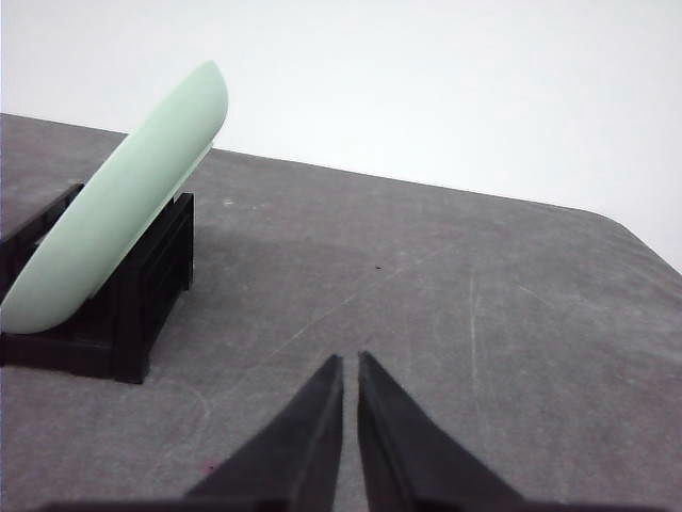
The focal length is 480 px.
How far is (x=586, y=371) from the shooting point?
380 mm

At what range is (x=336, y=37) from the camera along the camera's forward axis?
0.646 meters

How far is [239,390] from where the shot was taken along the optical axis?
30.0 centimetres

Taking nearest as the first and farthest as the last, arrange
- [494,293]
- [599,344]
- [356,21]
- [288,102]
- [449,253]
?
[599,344]
[494,293]
[449,253]
[356,21]
[288,102]

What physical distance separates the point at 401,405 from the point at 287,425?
0.023m

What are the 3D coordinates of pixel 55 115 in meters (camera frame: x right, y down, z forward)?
(-0.420, -0.198, 0.692)

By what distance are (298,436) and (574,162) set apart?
29.14 inches

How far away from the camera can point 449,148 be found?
71.1 centimetres

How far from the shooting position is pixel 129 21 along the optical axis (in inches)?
25.16

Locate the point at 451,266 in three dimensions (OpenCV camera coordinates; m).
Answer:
(0.106, 0.012, 0.505)

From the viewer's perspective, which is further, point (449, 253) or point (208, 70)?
point (449, 253)

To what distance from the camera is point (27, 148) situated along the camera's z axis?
585mm

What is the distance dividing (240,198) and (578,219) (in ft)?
1.609

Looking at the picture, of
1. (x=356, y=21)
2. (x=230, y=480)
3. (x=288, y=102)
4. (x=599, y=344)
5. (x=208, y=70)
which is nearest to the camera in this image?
(x=230, y=480)

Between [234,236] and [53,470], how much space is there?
27.7cm

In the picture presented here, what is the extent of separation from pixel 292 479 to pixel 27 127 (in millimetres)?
747

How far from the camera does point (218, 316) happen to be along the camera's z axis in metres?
0.362

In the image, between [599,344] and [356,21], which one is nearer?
[599,344]

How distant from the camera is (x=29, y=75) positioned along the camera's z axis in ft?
2.189

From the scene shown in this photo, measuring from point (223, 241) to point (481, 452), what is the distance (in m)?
0.298

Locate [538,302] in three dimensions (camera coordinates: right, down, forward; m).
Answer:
(0.182, 0.046, 0.467)

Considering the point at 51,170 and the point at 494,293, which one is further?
the point at 51,170

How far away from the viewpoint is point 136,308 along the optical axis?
10.62 inches
